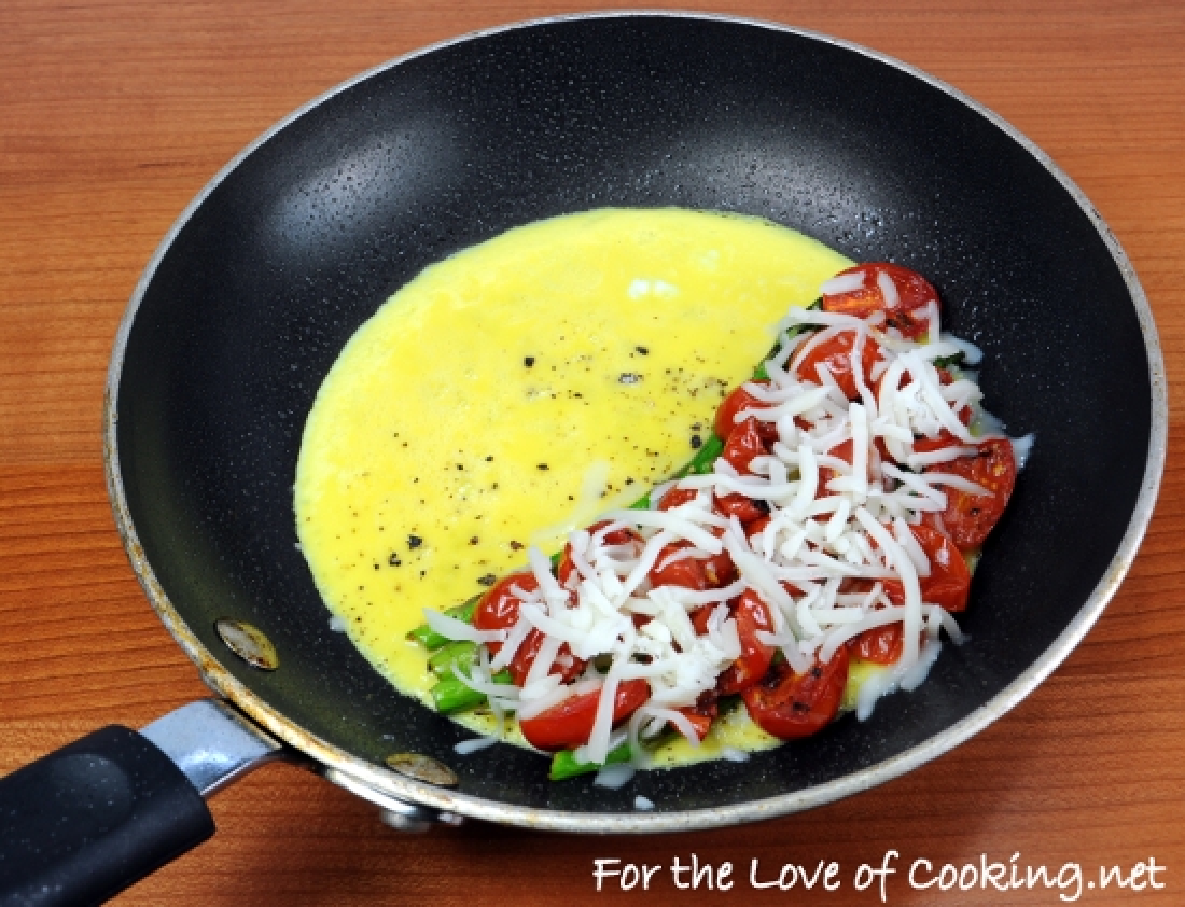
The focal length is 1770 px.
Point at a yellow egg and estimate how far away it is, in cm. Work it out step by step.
Position in the image: (528, 403)
Edge pixels: (313, 567), (770, 222)
Span in pixels = sqrt((770 - 313)**2 + (567 - 222)**2) = 573 px
Real span ~ 13.6 cm
Distance from the camera = focal length * real span / span in pixels = 1770 * 13.6 / 573 = 42.0 cm
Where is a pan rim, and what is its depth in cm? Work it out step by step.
Position in the image: (647, 819)
Edge pixels: (138, 569), (1164, 457)
Span in pixels = sqrt((1164 - 138)**2 + (569 - 457)**2) = 1032 px
Real span ~ 18.2 cm
Distance from the camera = focal length * real span / span in pixels = 1770 * 18.2 / 1032 = 31.2 cm
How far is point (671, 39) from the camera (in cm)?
45.7
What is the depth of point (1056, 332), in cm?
39.6
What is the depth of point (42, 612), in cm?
38.9
